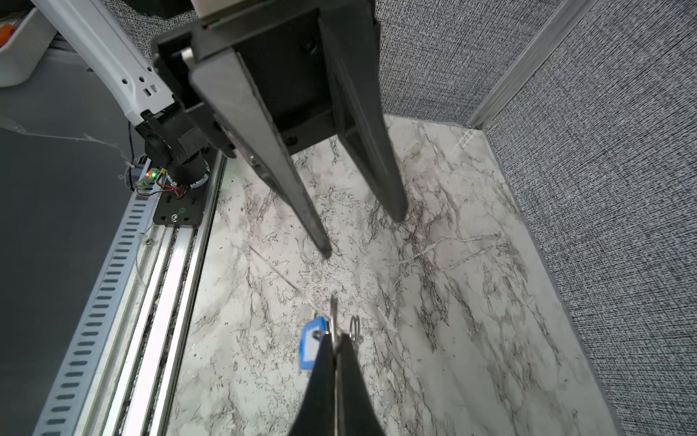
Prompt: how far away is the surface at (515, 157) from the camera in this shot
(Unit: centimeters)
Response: ~67.8 centimeters.

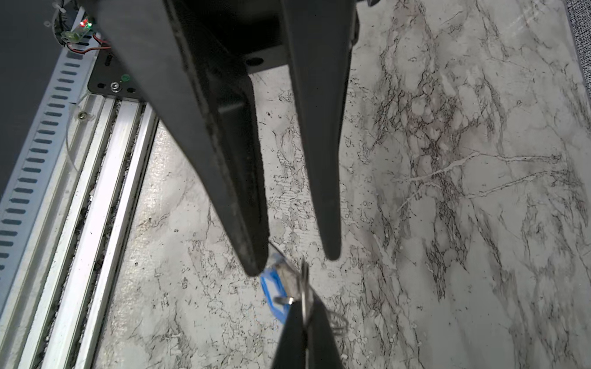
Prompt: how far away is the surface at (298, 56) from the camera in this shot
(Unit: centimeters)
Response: ~7.0 centimeters.

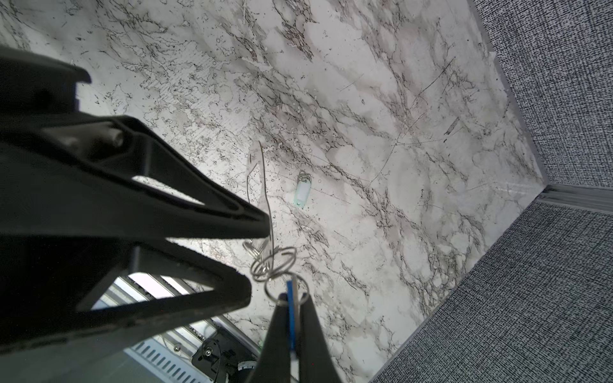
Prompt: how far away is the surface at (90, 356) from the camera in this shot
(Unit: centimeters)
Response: ~6.6 centimeters.

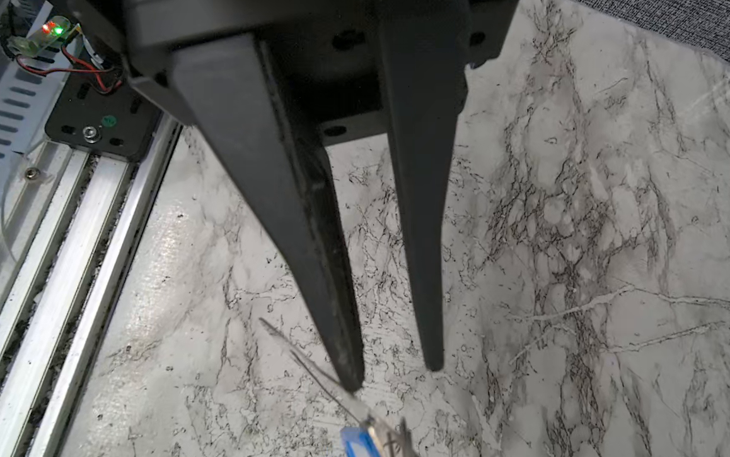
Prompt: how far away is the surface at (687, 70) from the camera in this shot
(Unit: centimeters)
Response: ~53.7 centimeters.

